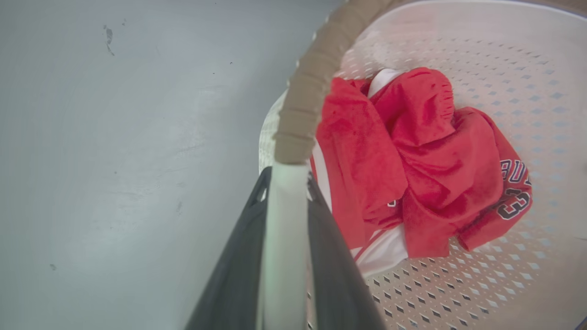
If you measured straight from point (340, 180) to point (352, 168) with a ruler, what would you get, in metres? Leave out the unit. 0.015
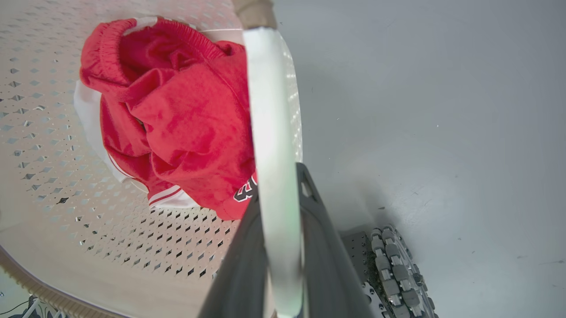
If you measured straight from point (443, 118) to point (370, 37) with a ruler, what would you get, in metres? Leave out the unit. 0.201
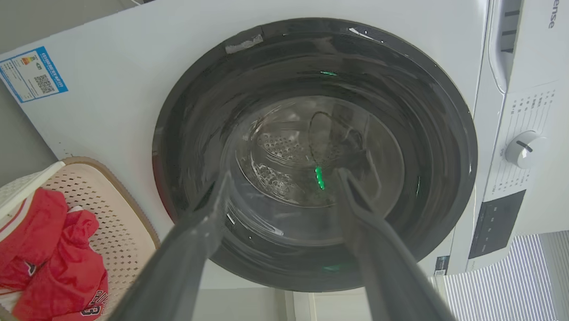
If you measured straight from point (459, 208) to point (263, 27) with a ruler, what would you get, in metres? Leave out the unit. 0.401
